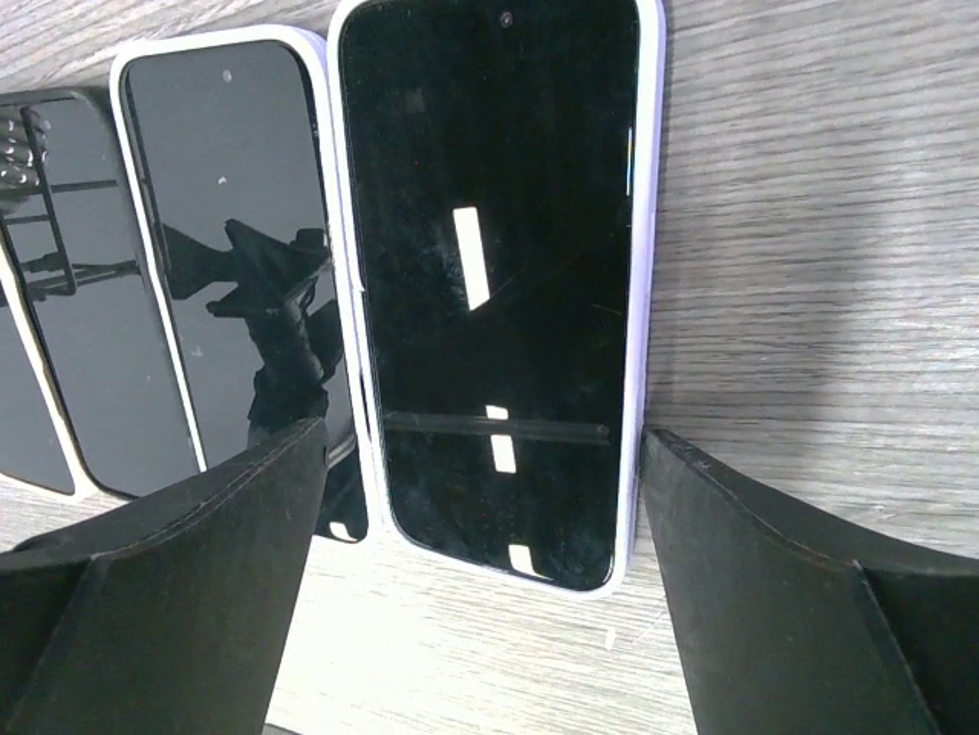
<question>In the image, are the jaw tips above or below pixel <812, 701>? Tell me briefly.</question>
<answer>The jaw tips appear above pixel <812, 701> in the image.</answer>
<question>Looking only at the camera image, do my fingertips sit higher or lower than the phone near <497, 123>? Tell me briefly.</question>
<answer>In the camera image, the fingertips appear lower than the phone near <497, 123>.</answer>
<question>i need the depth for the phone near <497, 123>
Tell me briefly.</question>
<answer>It's 127 millimetres away.</answer>
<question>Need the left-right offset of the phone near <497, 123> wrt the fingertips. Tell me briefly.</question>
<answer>It comes to 4 millimetres to the right.</answer>
